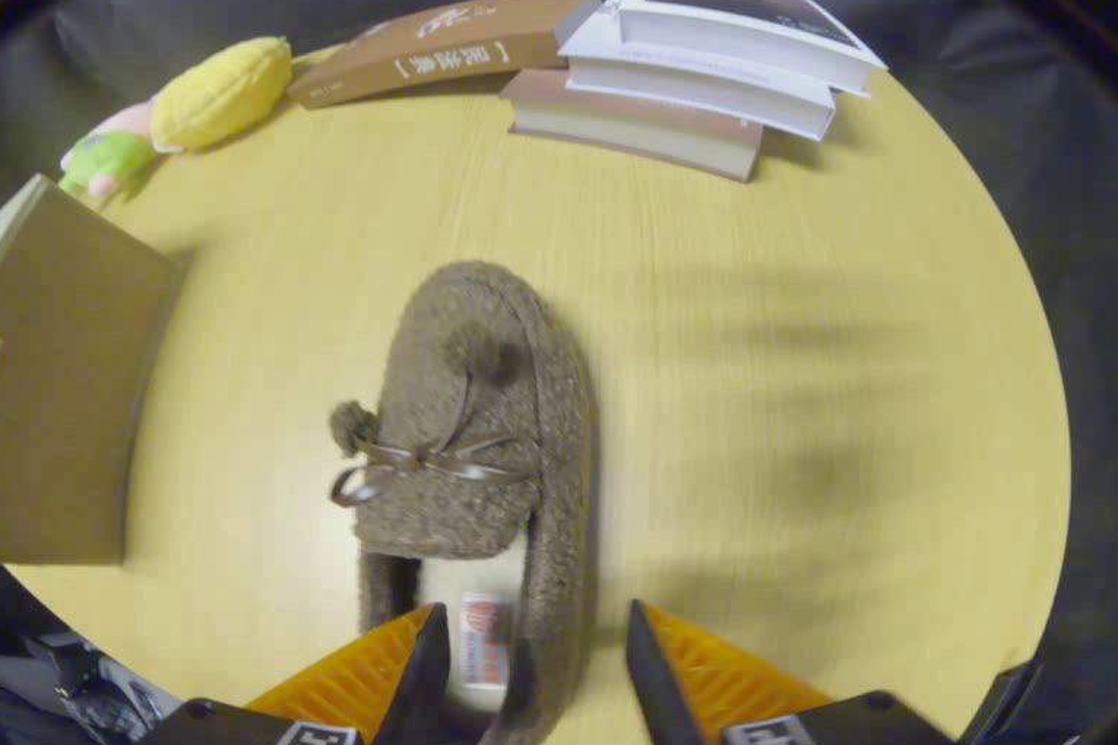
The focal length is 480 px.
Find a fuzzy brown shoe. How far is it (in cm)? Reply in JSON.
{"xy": [469, 484], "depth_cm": 15.7}
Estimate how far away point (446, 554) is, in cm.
15.4
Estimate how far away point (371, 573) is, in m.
0.187
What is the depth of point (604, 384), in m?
0.230
